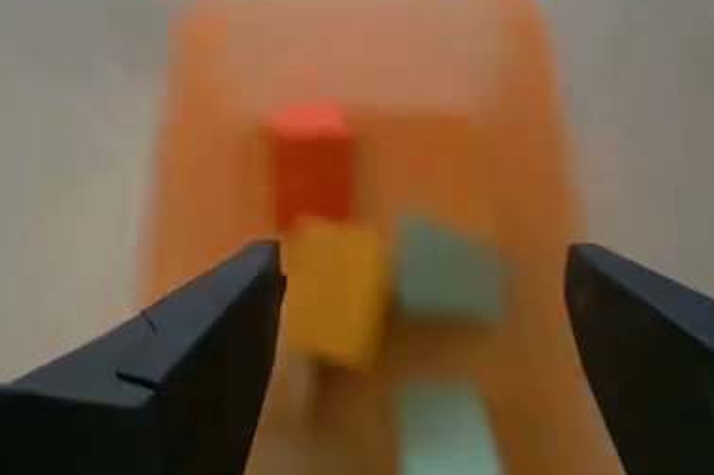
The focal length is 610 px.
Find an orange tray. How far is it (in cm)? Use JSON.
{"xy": [425, 51], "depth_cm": 23.7}
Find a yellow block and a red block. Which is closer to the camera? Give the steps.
Yellow block: at (337, 275), depth: about 20.0 cm
Red block: at (312, 141), depth: about 25.0 cm
Comparison: 20.0 < 25.0
Closer: yellow block
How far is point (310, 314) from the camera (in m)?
0.197
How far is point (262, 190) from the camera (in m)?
0.251
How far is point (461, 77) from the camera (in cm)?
24.9
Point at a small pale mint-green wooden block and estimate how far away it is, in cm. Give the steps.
Position in the image: (450, 453)
Opposite edges: (401, 442), (493, 442)
Span in pixels = 493 - 401 = 92 px
True span: about 2.9 cm
Depth = focal length * true span / span in pixels = 610 * 2.9 / 92 = 19.2 cm
